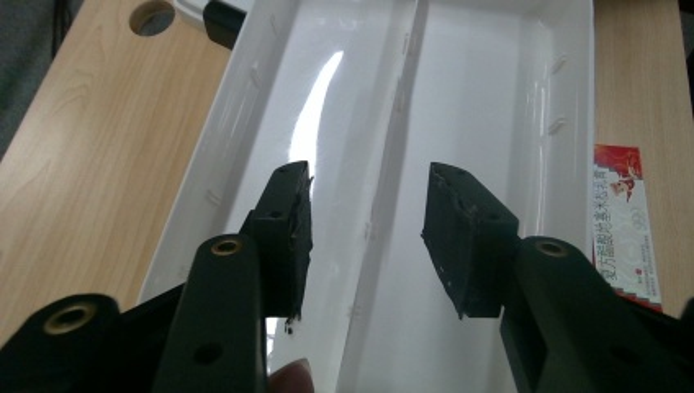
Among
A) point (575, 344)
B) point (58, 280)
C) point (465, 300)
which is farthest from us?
point (58, 280)

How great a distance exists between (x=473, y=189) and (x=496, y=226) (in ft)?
0.060

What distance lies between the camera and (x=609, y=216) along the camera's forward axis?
0.901ft

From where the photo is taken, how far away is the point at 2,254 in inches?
11.67

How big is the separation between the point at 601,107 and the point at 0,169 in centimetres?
53.9

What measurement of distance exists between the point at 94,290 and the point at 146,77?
0.661ft

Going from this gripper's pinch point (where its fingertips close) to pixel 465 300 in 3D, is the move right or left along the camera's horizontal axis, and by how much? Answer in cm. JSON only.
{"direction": "right", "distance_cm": 2.4}

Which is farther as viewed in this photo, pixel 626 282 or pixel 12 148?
pixel 12 148

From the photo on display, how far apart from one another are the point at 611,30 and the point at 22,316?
56.7 cm

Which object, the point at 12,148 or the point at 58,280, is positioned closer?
the point at 58,280

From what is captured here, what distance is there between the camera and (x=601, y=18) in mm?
336

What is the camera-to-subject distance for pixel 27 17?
1.226m

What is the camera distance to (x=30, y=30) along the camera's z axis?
3.965ft

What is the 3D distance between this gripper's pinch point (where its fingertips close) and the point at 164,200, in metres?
0.254

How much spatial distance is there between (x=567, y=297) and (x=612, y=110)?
1.057 feet

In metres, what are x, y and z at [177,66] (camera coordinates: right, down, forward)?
(-0.167, -0.128, 0.347)

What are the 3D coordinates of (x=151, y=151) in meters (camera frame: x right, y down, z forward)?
(-0.177, -0.041, 0.319)

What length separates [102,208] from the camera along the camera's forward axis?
30.5cm

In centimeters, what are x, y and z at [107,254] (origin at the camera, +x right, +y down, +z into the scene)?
(-19.9, 4.8, 29.2)

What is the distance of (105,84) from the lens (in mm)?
345

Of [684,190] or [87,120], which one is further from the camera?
[87,120]

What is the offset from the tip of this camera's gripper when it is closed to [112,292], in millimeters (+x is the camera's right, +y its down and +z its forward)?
(-193, 81, 174)

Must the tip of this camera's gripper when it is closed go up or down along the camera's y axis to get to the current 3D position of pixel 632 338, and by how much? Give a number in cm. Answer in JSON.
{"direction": "down", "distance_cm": 2.6}

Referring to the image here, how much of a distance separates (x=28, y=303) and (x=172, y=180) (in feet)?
0.477

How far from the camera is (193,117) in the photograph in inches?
12.91

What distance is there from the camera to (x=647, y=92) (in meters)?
0.309

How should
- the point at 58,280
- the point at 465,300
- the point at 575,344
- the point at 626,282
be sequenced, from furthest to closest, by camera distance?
the point at 58,280 → the point at 626,282 → the point at 465,300 → the point at 575,344
